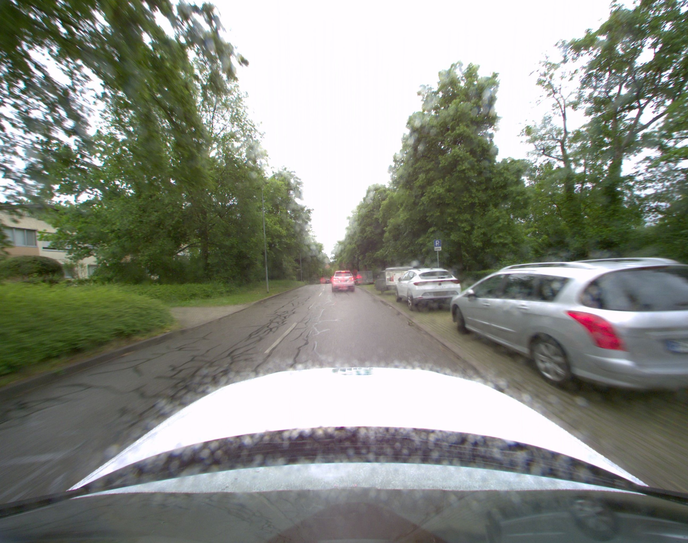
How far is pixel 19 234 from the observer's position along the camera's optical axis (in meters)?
23.3

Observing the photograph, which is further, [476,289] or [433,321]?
[433,321]

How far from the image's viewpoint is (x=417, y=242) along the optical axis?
18.1 meters

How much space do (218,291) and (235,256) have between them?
425 centimetres

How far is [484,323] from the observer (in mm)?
4817

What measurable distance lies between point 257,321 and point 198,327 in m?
1.89

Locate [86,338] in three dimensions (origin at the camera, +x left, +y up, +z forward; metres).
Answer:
(5.42, -1.41, 5.32)

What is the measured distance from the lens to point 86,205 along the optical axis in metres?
15.6

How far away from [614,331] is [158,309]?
1040cm

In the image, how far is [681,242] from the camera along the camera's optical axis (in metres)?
11.8

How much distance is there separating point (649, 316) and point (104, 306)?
416 inches

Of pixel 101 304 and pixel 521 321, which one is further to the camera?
pixel 101 304

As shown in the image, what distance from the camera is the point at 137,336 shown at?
673cm

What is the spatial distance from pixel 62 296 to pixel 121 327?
4271 mm

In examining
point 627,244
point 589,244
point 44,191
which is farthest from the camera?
point 589,244

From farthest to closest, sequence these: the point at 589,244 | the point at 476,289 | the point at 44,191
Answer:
the point at 589,244 → the point at 44,191 → the point at 476,289

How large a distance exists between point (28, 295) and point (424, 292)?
12.5 metres

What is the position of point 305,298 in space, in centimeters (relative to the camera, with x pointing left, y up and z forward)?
(263, -171, 1565)

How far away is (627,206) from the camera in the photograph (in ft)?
64.8

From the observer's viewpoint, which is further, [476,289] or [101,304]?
[101,304]

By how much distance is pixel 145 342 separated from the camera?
646 centimetres

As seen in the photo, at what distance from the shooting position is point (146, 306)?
7.84 metres

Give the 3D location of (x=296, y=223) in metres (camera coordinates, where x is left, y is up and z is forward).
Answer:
(6.17, 5.40, 30.51)
